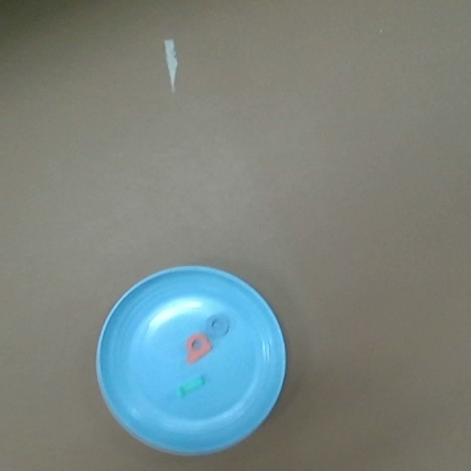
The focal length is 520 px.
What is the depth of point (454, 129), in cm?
56.2
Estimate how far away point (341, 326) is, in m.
0.570
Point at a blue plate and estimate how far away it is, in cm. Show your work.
Position in the image: (192, 343)
Endpoints: (125, 427), (257, 294)
Size in pixels = √((257 - 125)² + (427 - 294)²) = 187 px
Actual size ≈ 19.8 cm
Depth = focal length × actual size / size in pixels = 520 × 19.8 / 187 = 55.1 cm
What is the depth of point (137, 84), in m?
0.548
